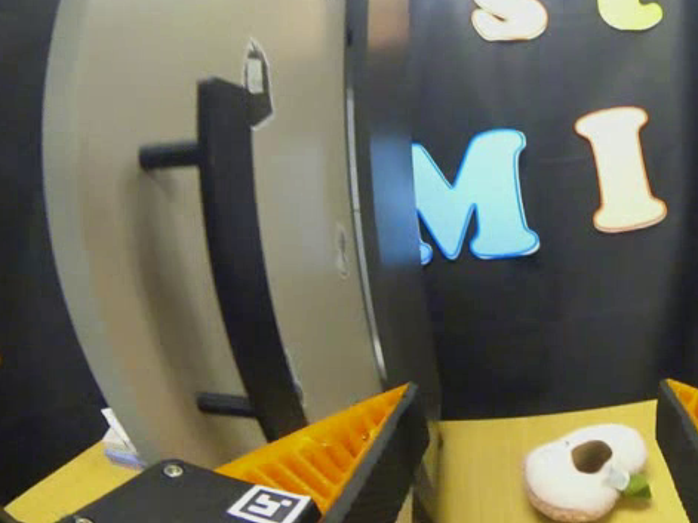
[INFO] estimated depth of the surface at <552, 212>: 921 millimeters
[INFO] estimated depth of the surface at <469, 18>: 983 millimeters
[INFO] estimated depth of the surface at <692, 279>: 813 millimeters
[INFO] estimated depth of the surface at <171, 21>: 170 millimeters
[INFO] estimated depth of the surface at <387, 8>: 510 millimeters
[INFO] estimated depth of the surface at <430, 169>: 996 millimeters
